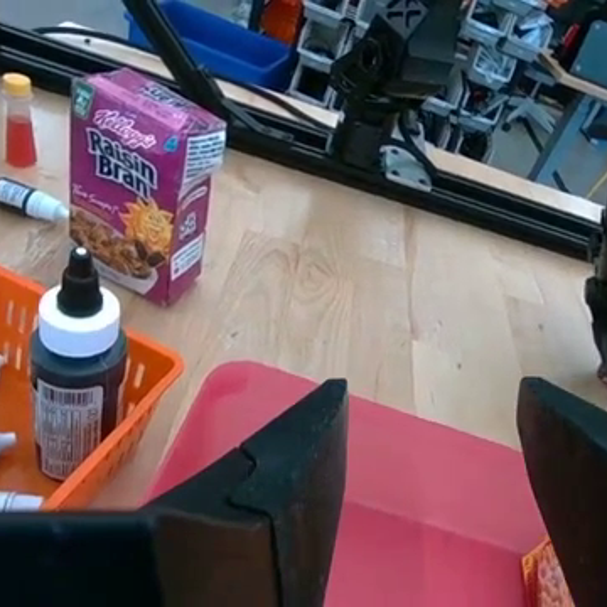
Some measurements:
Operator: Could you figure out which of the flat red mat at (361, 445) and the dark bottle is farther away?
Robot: flat red mat
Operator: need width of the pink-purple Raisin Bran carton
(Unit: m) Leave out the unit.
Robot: 0.083
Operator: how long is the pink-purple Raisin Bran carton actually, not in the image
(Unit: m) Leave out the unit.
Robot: 0.131
